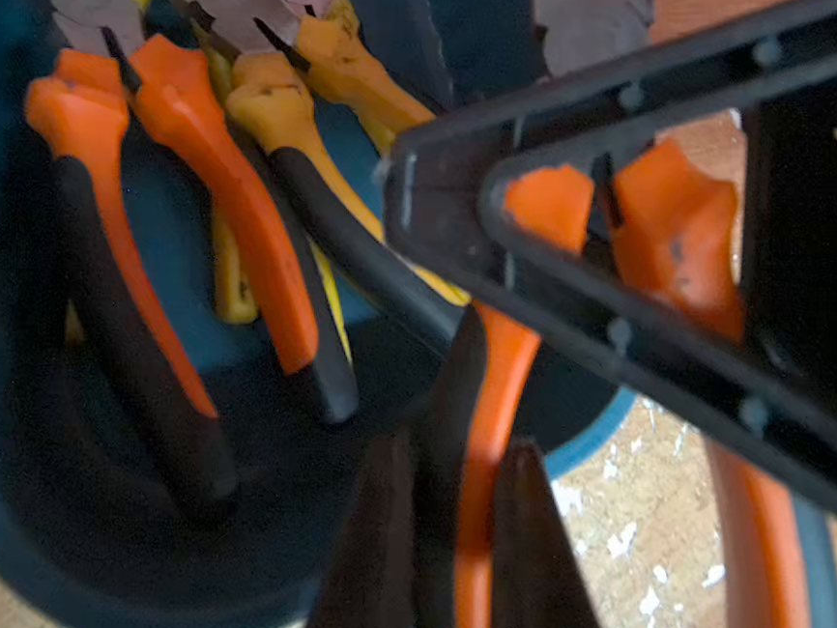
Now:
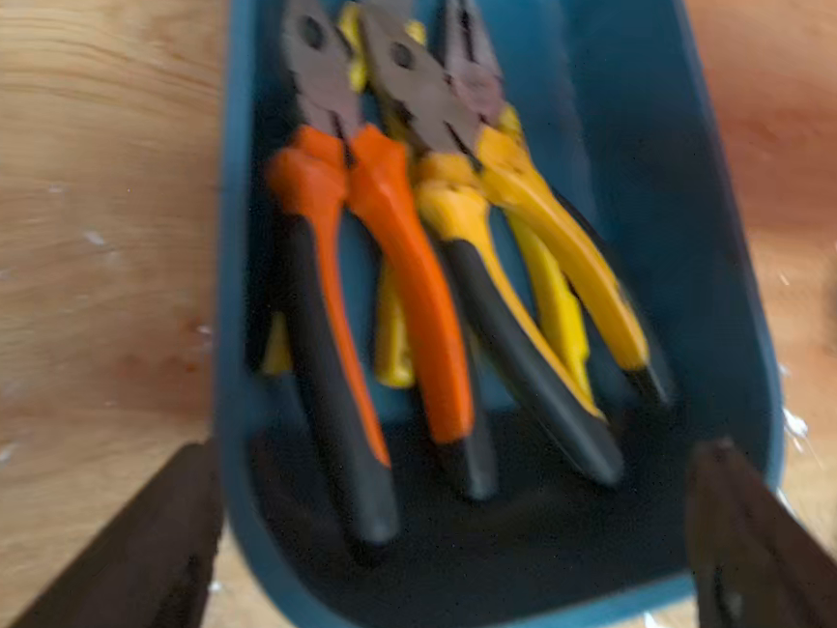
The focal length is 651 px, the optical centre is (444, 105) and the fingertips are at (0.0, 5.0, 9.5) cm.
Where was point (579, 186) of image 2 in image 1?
[428, 67]
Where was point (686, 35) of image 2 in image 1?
out of view
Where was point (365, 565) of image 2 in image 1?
[207, 528]
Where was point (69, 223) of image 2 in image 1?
out of view
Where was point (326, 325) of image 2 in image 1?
[118, 276]
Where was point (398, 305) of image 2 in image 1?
[229, 234]
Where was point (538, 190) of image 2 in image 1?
[374, 77]
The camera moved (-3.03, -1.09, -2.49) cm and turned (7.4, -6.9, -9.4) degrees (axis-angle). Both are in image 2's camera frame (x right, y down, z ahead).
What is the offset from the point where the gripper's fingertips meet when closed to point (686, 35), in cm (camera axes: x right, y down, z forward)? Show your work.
Match in image 1: out of view, so can't triangulate
Estimated depth ≈ 23.9 cm
Right of the camera ≈ 8.9 cm
Down from the camera ≈ -2.4 cm
Offset = (right, down, depth) - fingertips = (8.9, -2.4, 23.9) - (0.0, 5.0, 9.5) = (8.9, -7.4, 14.4) cm
Would closing now pinch that exact spot? no
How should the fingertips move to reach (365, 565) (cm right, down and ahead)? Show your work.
Match in image 1: (207, 528)
Lens distortion: small
With the camera's turn undone = (207, 528) rotated by (-7.4, 6.9, 9.4) degrees = (200, 594)
Disparity in x = 200 - 365 = -165 px
Pixels from centre = 200 - 444 = -244 px
Depth = (focal length * move right - pixels from centre * move ahead) / disparity = (651 * (-3.03) - (-244) * (-2.49)) / (-165) = (-1972.53 - 607.56) / (-165) = -2580.09 / (-165) = 15.6 cm
Right of the camera ≈ -1.9 cm
Down from the camera ≈ 10.4 cm
Offset = (right, down, depth) - fingertips = (-1.9, 10.4, 15.6) - (0.0, 5.0, 9.5) = (-1.9, 5.4, 6.1) cm
Would closing now pinch that exact spot? no
